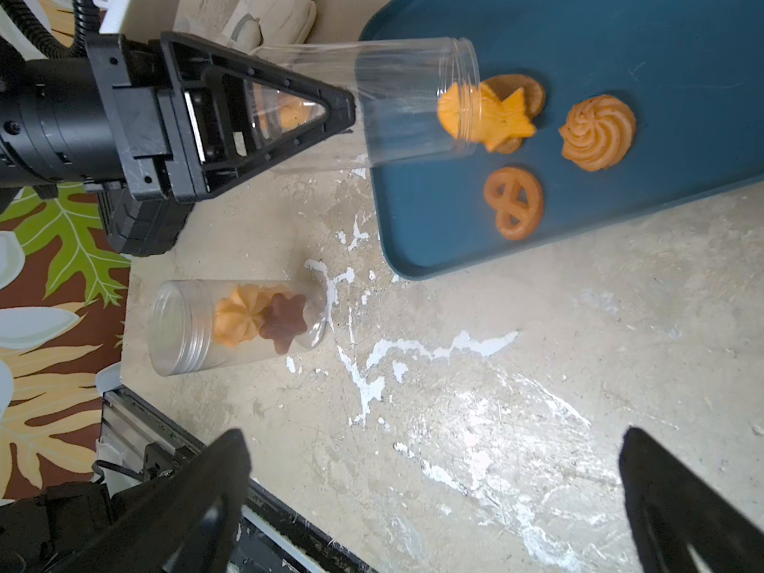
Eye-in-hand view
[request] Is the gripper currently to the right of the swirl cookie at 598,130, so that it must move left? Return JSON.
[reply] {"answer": false}
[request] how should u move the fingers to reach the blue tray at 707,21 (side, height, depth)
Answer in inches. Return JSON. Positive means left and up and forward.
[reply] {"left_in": -5.8, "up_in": 3.8, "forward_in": 6.5}
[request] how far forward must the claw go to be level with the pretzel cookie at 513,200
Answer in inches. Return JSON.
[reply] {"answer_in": 6.8}
